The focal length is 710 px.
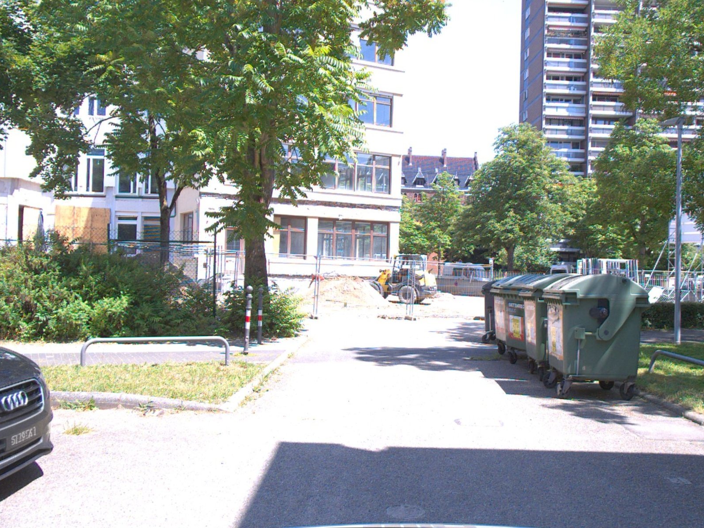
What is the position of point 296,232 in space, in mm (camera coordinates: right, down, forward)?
(-3408, -1880, 43947)

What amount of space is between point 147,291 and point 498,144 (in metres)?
46.5

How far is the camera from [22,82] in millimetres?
14019

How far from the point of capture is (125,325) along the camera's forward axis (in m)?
13.6

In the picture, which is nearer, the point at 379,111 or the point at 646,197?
the point at 646,197

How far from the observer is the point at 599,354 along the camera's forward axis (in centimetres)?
836

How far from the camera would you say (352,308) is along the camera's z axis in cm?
2925

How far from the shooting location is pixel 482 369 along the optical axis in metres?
11.0

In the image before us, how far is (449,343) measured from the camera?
51.6 ft

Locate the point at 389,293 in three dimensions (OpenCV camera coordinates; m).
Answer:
(2.04, 1.51, 38.40)

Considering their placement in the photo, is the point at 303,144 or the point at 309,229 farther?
the point at 309,229

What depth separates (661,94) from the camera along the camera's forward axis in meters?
16.7

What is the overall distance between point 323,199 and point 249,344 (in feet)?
102

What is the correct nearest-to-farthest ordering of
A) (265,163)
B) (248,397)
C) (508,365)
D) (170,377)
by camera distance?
(248,397)
(170,377)
(508,365)
(265,163)

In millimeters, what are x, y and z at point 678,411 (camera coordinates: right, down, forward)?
(3565, 1537, 7632)

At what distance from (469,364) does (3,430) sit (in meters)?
8.41

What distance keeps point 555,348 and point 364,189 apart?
4216cm

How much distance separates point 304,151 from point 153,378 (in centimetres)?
518

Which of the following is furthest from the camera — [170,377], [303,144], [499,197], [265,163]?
[499,197]

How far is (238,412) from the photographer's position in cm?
719

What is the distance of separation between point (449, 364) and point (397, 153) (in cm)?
3610

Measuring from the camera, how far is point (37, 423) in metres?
4.63

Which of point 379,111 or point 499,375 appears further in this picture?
point 379,111
